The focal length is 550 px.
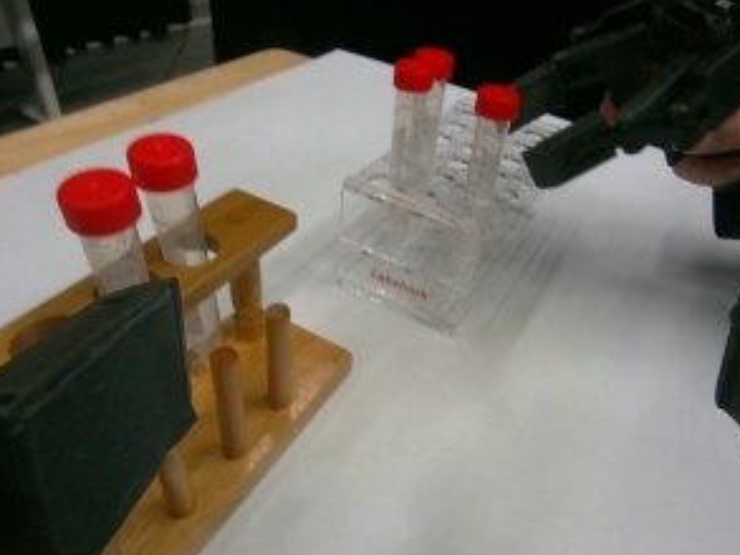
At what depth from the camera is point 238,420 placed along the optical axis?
8.33 inches

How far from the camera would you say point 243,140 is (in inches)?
18.61

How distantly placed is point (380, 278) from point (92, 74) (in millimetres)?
2173

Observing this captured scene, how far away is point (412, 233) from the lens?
0.320 m

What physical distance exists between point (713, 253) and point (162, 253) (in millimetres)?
383

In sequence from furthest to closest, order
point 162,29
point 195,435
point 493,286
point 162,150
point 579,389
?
point 162,29 → point 493,286 → point 579,389 → point 195,435 → point 162,150

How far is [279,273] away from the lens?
34.3 cm

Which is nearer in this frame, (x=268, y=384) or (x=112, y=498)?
(x=112, y=498)

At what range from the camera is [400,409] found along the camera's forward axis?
27.0 centimetres

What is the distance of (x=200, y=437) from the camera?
0.233 meters

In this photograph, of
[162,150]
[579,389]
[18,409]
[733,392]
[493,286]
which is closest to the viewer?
[18,409]

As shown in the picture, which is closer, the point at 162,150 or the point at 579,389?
the point at 162,150

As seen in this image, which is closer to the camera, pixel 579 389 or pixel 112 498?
pixel 112 498

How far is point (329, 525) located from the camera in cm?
22.3

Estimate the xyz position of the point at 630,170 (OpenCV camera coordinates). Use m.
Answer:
(0.239, -0.099, 0.489)

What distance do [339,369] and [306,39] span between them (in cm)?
130.1

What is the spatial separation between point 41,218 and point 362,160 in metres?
0.235

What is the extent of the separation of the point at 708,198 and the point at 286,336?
417 millimetres

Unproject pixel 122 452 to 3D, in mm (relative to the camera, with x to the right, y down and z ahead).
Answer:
(-33, 23, 74)

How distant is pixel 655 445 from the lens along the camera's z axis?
0.261m

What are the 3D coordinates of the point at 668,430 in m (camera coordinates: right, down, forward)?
(0.151, 0.077, 0.268)

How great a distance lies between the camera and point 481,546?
219mm

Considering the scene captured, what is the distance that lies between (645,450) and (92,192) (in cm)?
25.8
